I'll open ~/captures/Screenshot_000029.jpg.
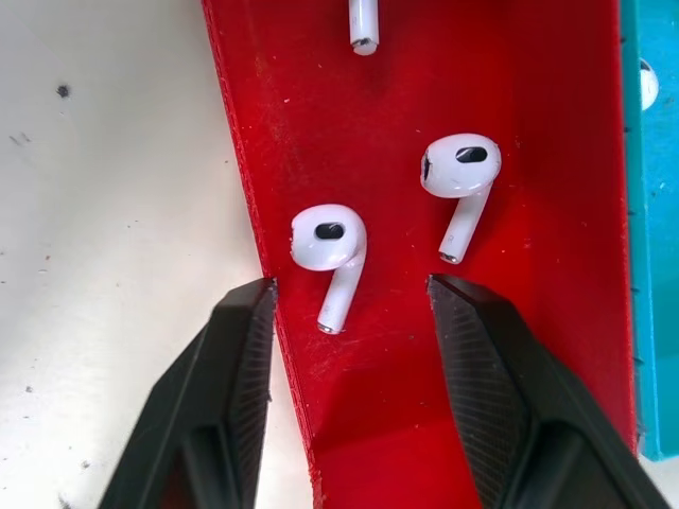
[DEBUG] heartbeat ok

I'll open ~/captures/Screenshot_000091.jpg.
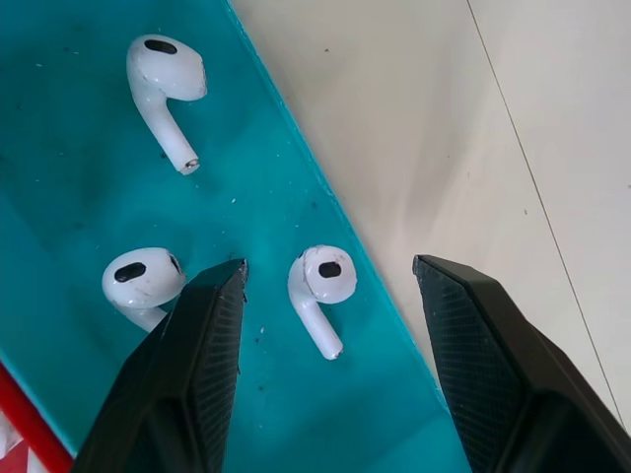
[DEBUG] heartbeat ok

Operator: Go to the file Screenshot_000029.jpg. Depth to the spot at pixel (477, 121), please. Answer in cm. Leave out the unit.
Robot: 12.0
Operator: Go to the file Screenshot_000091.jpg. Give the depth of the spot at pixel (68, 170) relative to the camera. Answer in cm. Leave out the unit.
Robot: 11.3
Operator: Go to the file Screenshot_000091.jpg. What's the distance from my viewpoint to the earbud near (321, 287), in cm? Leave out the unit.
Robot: 11.2
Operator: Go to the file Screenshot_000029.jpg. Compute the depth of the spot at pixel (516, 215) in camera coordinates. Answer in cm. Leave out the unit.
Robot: 12.5
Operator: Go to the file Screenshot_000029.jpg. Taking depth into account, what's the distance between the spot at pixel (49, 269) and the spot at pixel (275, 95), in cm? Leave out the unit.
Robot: 7.8
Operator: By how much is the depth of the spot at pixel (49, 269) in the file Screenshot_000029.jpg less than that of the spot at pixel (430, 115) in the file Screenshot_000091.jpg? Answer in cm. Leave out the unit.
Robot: 2.5
